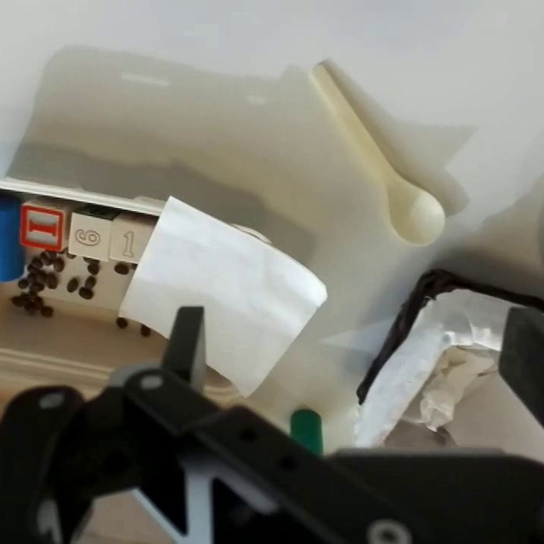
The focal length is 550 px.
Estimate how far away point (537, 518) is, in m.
0.07
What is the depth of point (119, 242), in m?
0.40
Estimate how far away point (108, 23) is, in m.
0.35
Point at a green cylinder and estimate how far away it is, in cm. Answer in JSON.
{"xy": [305, 420], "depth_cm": 48.9}
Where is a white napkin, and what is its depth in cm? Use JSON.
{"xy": [211, 269], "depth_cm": 39.0}
